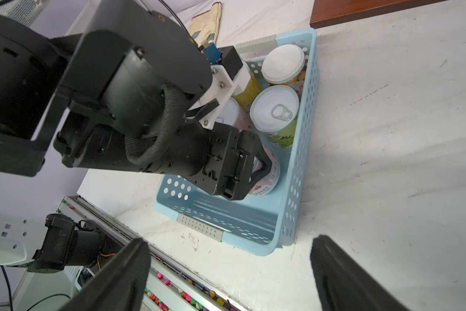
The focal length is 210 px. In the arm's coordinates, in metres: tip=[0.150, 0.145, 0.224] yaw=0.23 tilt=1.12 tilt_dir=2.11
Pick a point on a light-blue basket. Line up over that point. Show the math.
Light-blue basket: pixel (254, 223)
Spot straight below the gripper: (322, 262)
Error right in the image ≈ -0.085 m
Error up in the image ≈ 0.049 m
Image right, in the arm's axes = (cos(yaw), sin(yaw)) = (cos(0.23), sin(0.23)) = (0.974, 0.228)
Image up, in the arm's axes = (-sin(yaw), cos(yaw)) = (-0.228, 0.974)
Move = error right × image right + error up × image up = -0.085 × (0.974, 0.228) + 0.049 × (-0.228, 0.974) = (-0.094, 0.028) m
Goal = tip + move = (0.150, 0.145) + (-0.094, 0.028) = (0.056, 0.173) m
Distance to move = √((-0.094)² + 0.028²) = 0.098 m
Lined up to begin with (within 0.02 m)? 0.098 ≥ 0.02, so no
